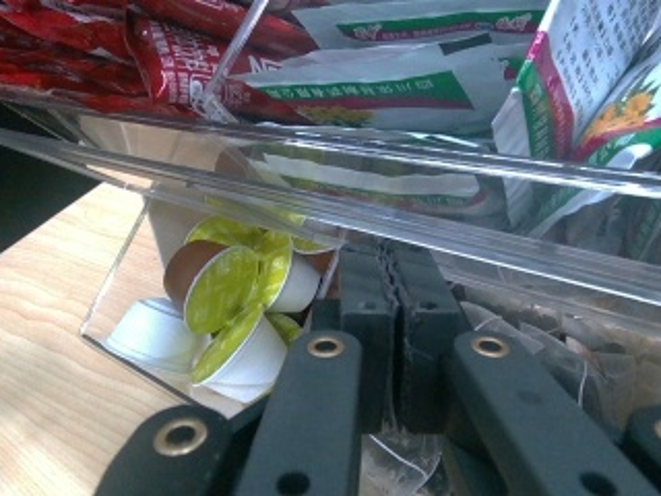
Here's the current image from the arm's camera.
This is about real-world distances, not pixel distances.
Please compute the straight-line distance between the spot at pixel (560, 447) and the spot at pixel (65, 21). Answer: That's roughly 0.156 m.
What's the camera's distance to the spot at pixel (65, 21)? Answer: The depth is 0.129 m.
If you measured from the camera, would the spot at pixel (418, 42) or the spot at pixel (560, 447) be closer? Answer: The spot at pixel (560, 447).
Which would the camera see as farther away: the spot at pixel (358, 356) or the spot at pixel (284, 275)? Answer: It's the spot at pixel (284, 275).
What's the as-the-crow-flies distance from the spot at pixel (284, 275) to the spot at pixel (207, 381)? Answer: Close to 0.064 m.
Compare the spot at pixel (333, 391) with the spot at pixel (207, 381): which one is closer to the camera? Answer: The spot at pixel (333, 391), I think.
